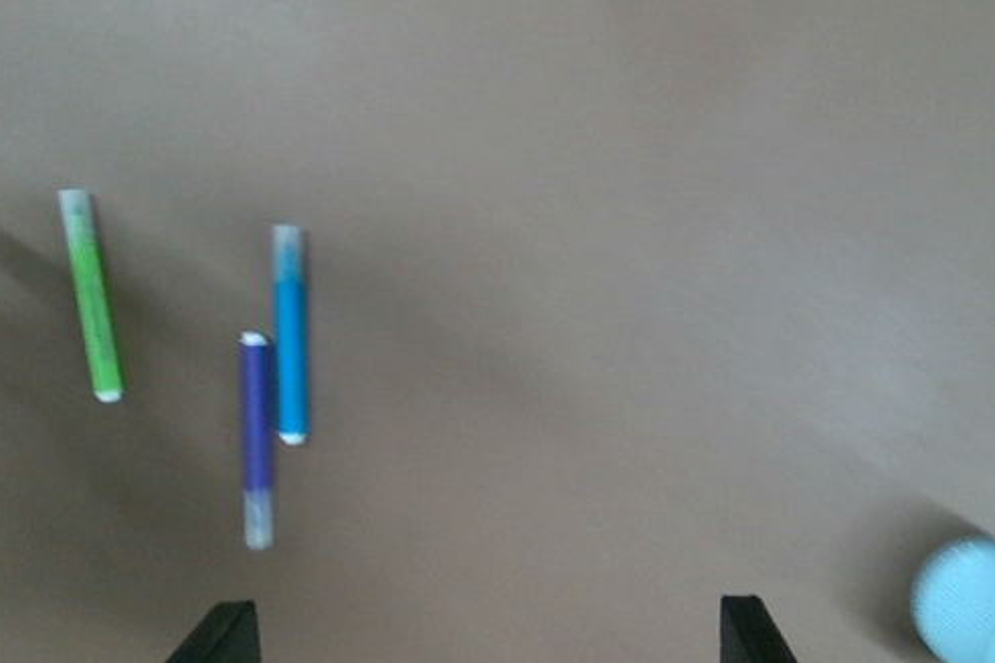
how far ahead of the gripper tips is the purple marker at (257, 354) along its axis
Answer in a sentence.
Looking down the gripper's axis, the fingertips are behind the purple marker at (257, 354) by 31.2 cm.

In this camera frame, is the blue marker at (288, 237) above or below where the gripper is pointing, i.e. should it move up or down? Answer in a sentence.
To aim directly at the blue marker at (288, 237), the end effector must shift, in its own camera frame, up.

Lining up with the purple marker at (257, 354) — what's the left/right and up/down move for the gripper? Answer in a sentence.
To point right at the purple marker at (257, 354), I need to shift 15.8 cm to the left and 0.7 cm up.

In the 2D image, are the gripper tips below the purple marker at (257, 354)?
Yes.

